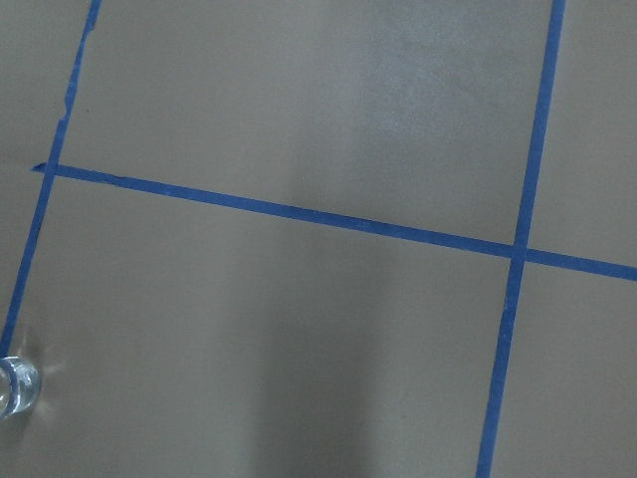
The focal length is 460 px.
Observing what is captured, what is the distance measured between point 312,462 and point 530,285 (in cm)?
21.6

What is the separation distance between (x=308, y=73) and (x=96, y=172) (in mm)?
204

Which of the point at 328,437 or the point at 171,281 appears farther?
the point at 171,281

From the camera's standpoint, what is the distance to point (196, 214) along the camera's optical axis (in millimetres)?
388

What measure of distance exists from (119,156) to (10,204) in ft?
0.359

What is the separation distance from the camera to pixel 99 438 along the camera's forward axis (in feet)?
1.235

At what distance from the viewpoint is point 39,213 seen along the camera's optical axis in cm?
40.5

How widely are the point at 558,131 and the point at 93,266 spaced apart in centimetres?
39.8

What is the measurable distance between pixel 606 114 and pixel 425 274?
0.189 meters

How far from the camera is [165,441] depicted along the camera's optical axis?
0.370m

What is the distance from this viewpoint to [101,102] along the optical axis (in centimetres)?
41.0

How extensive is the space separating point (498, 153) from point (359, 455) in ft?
0.848

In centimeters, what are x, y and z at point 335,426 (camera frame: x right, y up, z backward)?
(1.3, -14.7, -35.6)

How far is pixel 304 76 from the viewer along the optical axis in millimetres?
391

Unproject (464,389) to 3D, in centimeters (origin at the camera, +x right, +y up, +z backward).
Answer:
(11.0, -11.5, -34.9)

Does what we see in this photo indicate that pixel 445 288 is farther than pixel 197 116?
No

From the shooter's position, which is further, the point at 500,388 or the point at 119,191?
the point at 119,191

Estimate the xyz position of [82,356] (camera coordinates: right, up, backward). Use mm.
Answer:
(-199, -100, -386)

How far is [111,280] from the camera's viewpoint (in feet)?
1.280

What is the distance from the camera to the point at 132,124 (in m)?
0.404

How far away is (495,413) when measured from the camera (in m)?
0.344
